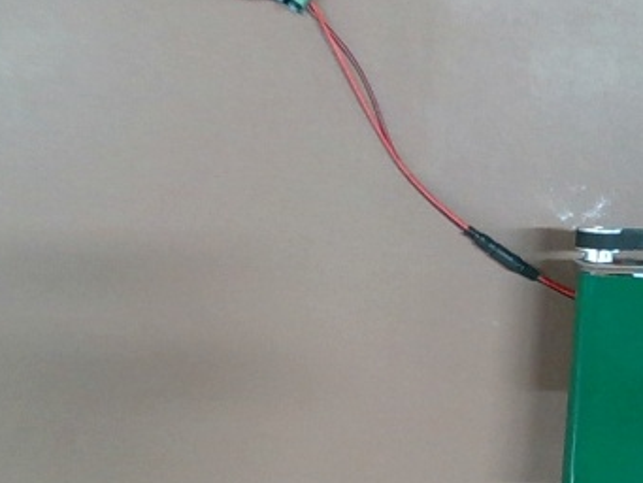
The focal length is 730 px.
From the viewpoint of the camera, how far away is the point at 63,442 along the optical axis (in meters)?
0.55

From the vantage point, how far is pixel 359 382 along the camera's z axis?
0.53 m

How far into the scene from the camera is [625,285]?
0.45m

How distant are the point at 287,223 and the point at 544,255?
182 millimetres

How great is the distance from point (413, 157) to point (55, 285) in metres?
0.28

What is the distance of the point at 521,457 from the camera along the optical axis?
53.5 centimetres

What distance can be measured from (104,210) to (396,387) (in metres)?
0.25

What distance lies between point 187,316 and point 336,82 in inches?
7.82

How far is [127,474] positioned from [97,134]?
25.5cm

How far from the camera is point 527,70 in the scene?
0.49 metres

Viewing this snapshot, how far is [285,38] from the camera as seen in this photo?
0.50m

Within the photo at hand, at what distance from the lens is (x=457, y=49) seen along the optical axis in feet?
1.63

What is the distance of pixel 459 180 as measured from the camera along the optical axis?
509 mm

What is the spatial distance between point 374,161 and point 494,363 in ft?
0.55

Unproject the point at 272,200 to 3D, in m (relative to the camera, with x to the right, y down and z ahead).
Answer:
(-0.035, -0.029, 0.518)

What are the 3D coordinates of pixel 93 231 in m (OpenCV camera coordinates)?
(-0.165, -0.008, 0.528)

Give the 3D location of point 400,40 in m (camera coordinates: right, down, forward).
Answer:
(0.054, -0.137, 0.497)

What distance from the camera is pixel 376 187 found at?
1.681 feet
